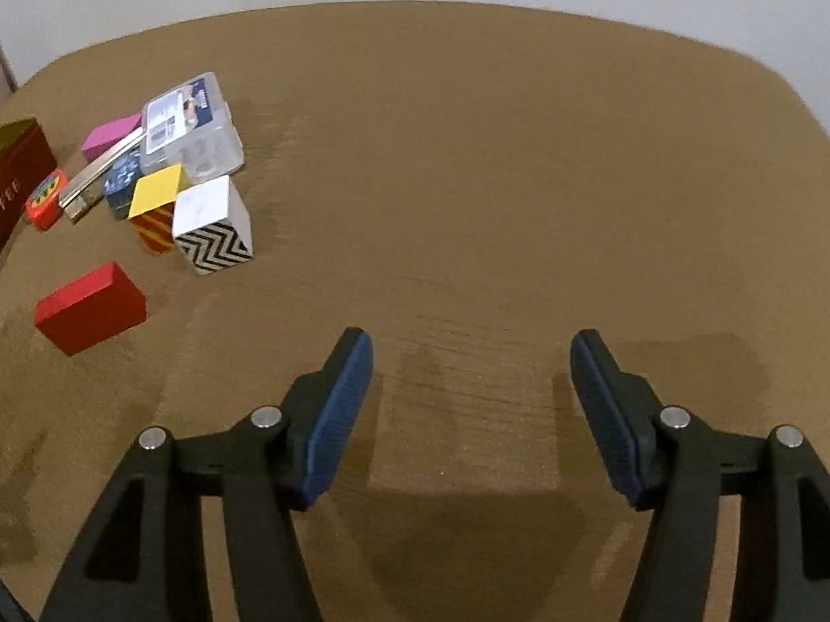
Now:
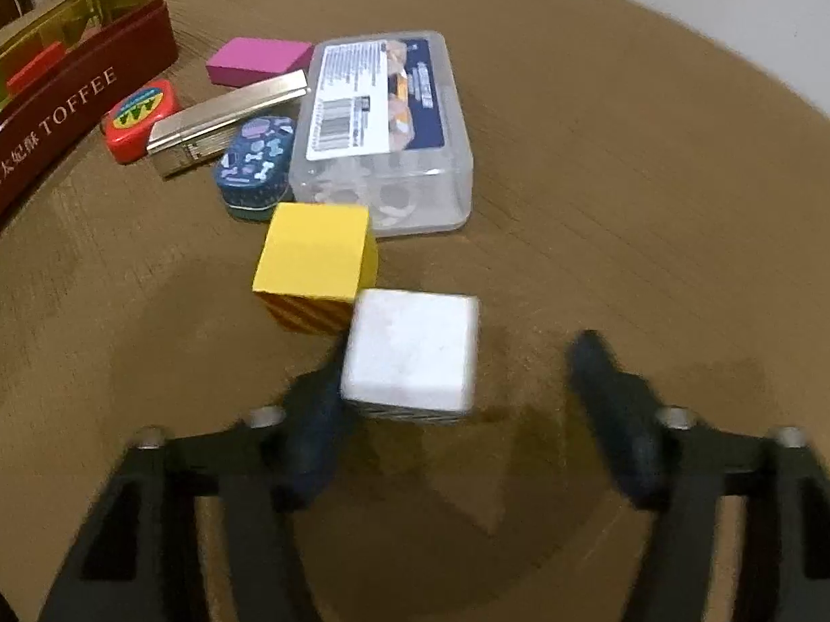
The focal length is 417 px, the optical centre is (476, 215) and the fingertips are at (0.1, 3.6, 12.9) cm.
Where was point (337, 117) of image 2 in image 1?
[159, 132]
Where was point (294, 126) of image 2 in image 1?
[140, 152]
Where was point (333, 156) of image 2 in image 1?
[159, 147]
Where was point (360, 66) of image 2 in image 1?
[168, 105]
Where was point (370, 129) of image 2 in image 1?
[176, 129]
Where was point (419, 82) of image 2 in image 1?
[199, 98]
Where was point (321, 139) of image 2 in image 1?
[152, 144]
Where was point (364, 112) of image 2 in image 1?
[172, 124]
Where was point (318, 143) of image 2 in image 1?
[151, 146]
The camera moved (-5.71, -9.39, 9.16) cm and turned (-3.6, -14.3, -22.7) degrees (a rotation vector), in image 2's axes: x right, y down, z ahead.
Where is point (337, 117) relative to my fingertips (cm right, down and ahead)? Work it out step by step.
Same point in image 1: (159, 132)
Lens distortion: too large to triangulate
Estimated depth ≈ 14.8 cm
Right of the camera ≈ -5.2 cm
Down from the camera ≈ -3.7 cm
From the fingertips = (right, down, depth) - fingertips = (-5.2, -3.7, 14.8) - (0.1, 3.6, 12.9) = (-5.3, -7.3, 1.9) cm
Would closing now pinch that exact spot? no
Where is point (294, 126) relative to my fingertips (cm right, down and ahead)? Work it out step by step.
Same point in image 1: (140, 152)
Lens distortion: too large to triangulate
Estimated depth ≈ 16.5 cm
Right of the camera ≈ -7.9 cm
Down from the camera ≈ -3.9 cm
From the fingertips = (right, down, depth) - fingertips = (-7.9, -3.9, 16.5) - (0.1, 3.6, 12.9) = (-8.0, -7.5, 3.6) cm
Would closing now pinch that exact spot? no
